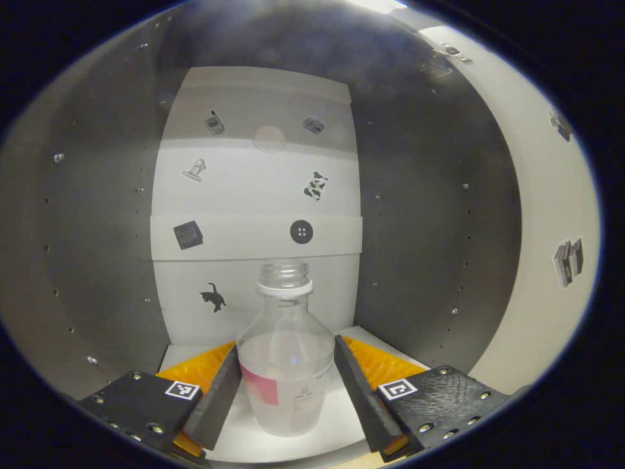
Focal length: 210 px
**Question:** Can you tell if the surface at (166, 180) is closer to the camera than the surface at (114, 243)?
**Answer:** no

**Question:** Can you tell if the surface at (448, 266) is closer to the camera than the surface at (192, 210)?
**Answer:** yes

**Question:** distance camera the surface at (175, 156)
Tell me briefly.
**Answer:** Maybe 10.2 inches.

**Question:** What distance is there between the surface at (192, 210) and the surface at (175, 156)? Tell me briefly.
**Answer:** Looks like 4.4 inches.

